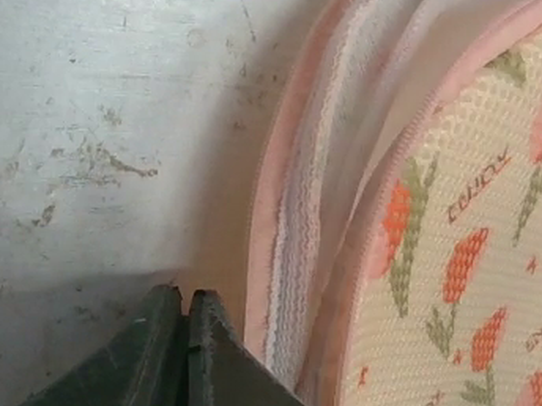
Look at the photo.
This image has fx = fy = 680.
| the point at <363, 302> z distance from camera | 14.6 cm |
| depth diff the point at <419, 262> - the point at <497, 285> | -3.5 cm |
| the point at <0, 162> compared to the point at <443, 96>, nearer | The point at <0, 162> |
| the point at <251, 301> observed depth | 13.4 cm |
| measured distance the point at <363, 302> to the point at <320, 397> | 2.2 cm |
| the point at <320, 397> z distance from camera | 14.5 cm |
